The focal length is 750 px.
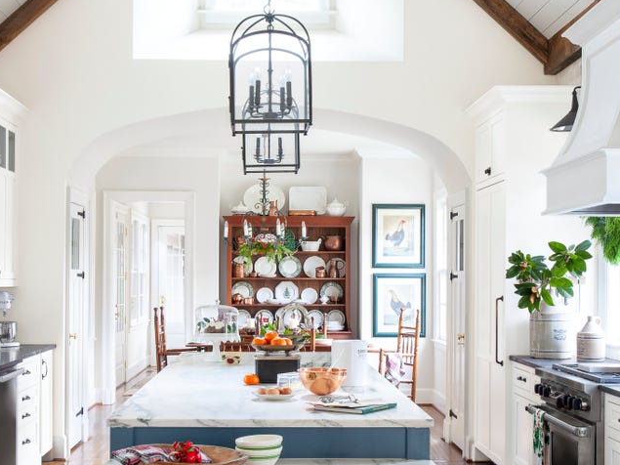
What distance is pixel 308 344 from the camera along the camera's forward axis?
14.2ft

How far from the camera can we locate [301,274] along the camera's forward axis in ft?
31.1

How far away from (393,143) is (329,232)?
2.97 metres

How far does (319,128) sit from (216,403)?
4.05 meters

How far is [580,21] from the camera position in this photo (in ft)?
14.2

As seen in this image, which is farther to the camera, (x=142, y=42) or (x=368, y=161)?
(x=368, y=161)

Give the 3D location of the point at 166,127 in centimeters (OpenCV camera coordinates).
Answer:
(-122, -89, 631)

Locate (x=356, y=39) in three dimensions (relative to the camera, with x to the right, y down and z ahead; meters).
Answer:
(0.39, -1.60, 6.32)

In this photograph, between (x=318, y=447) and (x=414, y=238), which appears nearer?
(x=318, y=447)

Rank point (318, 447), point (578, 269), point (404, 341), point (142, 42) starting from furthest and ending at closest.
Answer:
point (404, 341), point (142, 42), point (578, 269), point (318, 447)

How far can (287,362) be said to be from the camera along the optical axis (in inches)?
146

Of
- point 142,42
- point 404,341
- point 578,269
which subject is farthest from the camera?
point 404,341

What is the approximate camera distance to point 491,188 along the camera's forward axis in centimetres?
559

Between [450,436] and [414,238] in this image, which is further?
[414,238]

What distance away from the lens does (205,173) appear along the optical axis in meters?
8.95

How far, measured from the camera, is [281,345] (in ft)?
12.5

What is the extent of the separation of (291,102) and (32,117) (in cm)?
353

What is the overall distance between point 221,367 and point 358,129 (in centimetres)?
303

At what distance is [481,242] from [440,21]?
6.01 ft

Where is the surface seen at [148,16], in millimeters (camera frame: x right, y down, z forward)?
(-1306, -1749, 6073)

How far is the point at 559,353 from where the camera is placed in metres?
4.94

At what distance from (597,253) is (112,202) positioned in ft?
18.3

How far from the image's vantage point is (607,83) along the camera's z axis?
4.17 m
